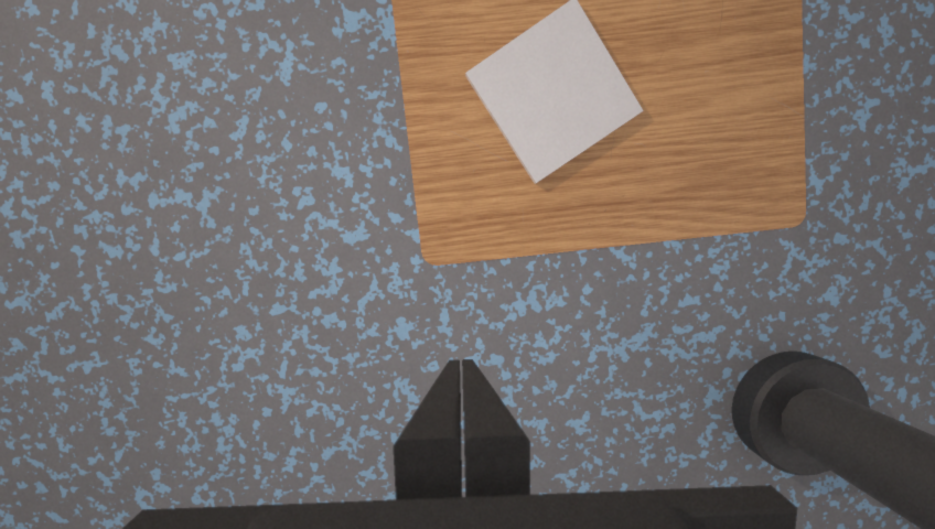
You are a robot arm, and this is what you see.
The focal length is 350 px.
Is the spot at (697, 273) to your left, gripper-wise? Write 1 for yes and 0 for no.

0

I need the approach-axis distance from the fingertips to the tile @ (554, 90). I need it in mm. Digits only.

134

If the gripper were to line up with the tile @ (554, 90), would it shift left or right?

right

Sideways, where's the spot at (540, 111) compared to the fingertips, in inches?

2.3 right

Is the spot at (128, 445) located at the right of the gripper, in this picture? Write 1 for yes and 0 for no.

0

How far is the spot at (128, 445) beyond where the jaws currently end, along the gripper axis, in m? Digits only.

0.132

